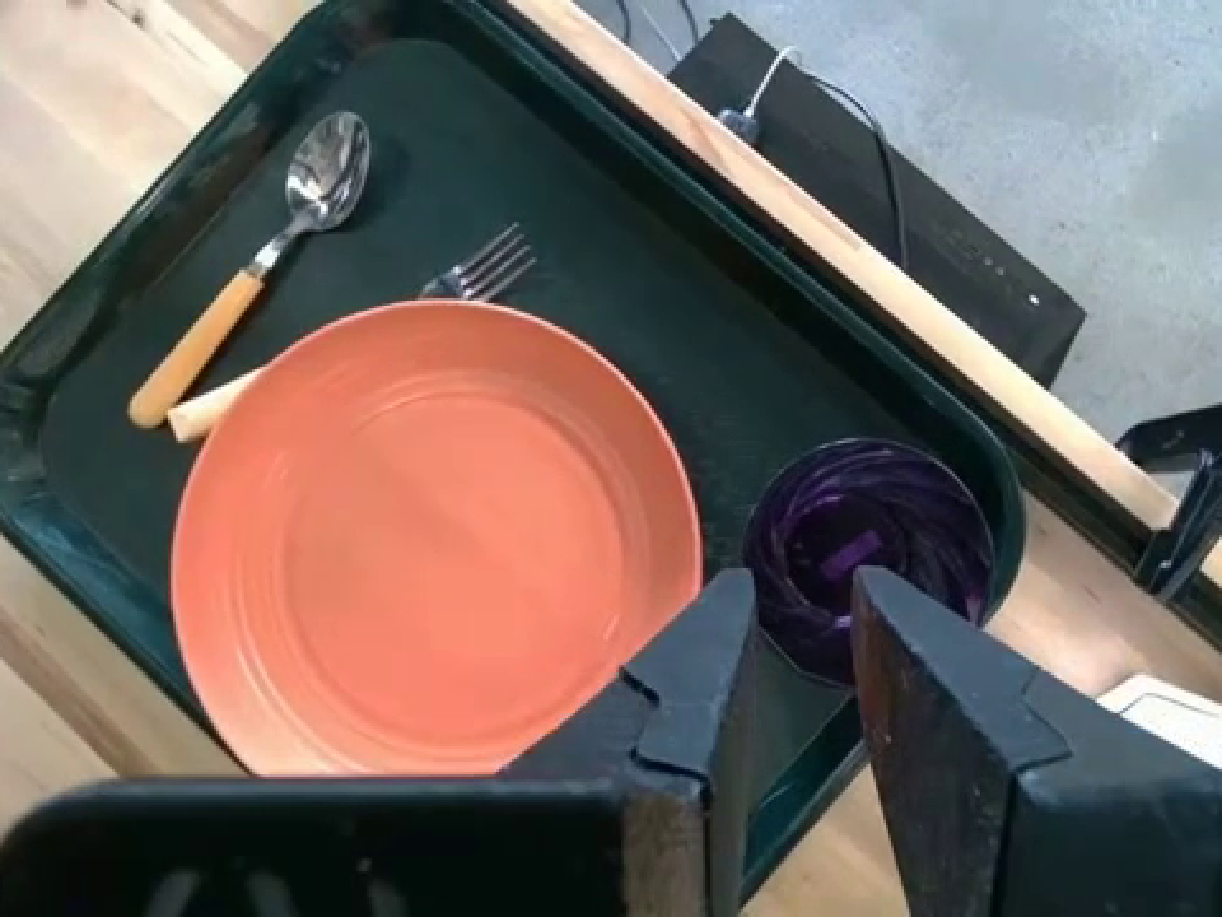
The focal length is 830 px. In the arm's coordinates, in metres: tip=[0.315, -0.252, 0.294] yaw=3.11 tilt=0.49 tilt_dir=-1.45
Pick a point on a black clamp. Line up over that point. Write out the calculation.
Black clamp: at (1202, 485)
Where the gripper would land: (803, 571)
Gap right in the image ≈ 0.182 m
Gap up in the image ≈ 0.040 m
Image right, in the arm's axes = (cos(yaw), sin(yaw)) = (cos(3.11), sin(3.11)) = (-1.000, 0.032)
Image up, in the arm's axes = (-sin(yaw), cos(yaw)) = (-0.032, -1.000)
Move = gap right × image right + gap up × image up = 0.182 × (-1.000, 0.032) + 0.040 × (-0.032, -1.000) = (-0.183, -0.034) m
Goal = tip + move = (0.315, -0.252) + (-0.183, -0.034) = (0.132, -0.286) m
Distance to move = √((-0.183)² + (-0.034)²) = 0.186 m
Lined up before the move (within 0.02 m)? 0.186 ≥ 0.02, so no
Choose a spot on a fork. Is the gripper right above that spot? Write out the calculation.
Fork: at (490, 261)
Where the gripper would land: (803, 571)
Gap right in the image ≈ -0.160 m
Gap up in the image ≈ 0.158 m
Image right, in the arm's axes = (cos(yaw), sin(yaw)) = (cos(3.11), sin(3.11)) = (-1.000, 0.032)
Image up, in the arm's axes = (-sin(yaw), cos(yaw)) = (-0.032, -1.000)
Move = gap right × image right + gap up × image up = -0.160 × (-1.000, 0.032) + 0.158 × (-0.032, -1.000) = (0.155, -0.163) m
Goal = tip + move = (0.315, -0.252) + (0.155, -0.163) = (0.470, -0.415) m
Distance to move = √(0.155² + (-0.163)²) = 0.225 m
Lined up (within 0.02 m)? 0.225 ≥ 0.02, so no
